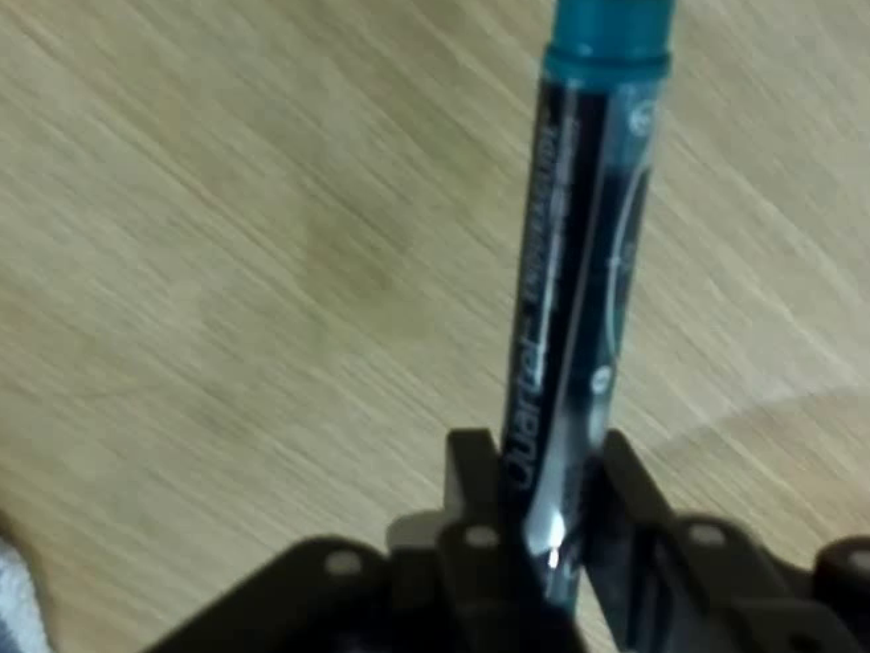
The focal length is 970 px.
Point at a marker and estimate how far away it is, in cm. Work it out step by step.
Position in the image: (580, 254)
Edge pixels: (520, 273), (629, 292)
Apparent span = √((629 - 520)² + (292 - 273)²) = 111 px
Physical span ≈ 1.5 cm
Depth = focal length · physical span / apparent span = 970 · 1.5 / 111 = 13.1 cm
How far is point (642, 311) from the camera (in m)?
0.196
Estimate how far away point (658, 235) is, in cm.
18.6
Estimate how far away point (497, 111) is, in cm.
17.3
